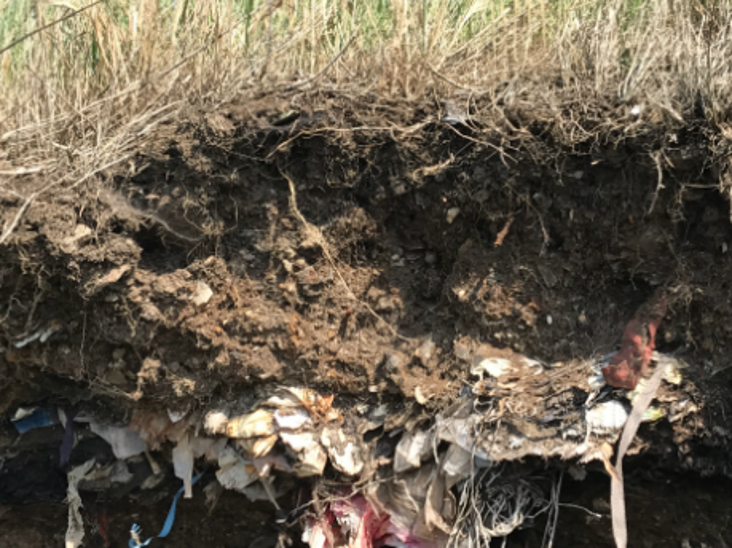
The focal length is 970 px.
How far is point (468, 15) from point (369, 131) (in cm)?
42

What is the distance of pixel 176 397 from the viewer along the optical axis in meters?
2.34

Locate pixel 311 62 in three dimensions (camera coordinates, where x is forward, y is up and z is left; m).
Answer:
(2.39, 0.52, 0.13)

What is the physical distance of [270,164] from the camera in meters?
2.29

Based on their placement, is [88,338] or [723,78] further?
[88,338]

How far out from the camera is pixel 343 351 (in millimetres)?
2315

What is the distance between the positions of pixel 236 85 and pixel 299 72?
149 mm

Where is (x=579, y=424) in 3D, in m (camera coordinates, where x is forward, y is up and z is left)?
(2.09, -0.33, -0.46)

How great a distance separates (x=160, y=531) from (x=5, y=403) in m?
0.52

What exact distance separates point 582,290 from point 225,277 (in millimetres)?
840

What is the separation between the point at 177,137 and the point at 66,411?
778 millimetres

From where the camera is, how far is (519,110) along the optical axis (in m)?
2.15

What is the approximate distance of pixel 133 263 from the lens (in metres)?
2.25

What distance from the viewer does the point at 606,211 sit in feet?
7.10

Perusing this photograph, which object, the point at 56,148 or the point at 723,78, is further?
the point at 56,148

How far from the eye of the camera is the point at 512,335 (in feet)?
7.37

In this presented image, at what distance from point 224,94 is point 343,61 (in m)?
0.30

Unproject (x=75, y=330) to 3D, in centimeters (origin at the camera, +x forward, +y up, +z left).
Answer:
(236, -14, 69)

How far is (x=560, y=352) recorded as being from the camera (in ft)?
7.29

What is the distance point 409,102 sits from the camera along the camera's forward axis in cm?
222
